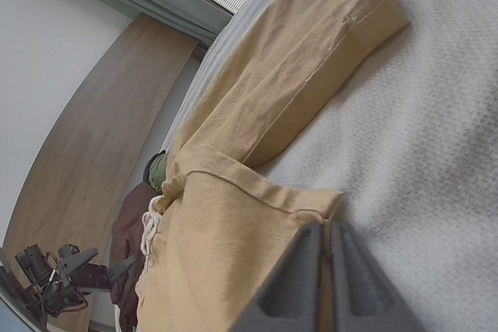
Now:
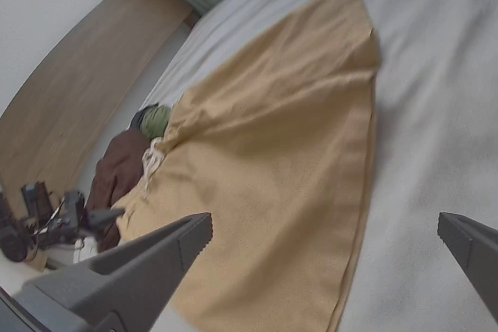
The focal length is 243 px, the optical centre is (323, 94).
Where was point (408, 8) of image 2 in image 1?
out of view
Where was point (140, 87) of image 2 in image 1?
[158, 131]
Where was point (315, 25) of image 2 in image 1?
[300, 9]
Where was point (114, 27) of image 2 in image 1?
[121, 78]
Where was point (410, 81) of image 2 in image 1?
[493, 36]
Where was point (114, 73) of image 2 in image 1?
[128, 124]
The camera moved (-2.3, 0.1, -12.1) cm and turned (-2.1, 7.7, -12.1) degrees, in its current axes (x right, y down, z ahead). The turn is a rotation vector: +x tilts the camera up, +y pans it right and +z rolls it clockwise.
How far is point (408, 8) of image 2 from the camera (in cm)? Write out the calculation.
Match in image 1: out of view, so can't triangulate
Estimated depth: about 25.9 cm
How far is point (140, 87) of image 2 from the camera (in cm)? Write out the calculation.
Match in image 1: (158, 131)
Lens distortion: too large to triangulate
Estimated depth: about 100.4 cm
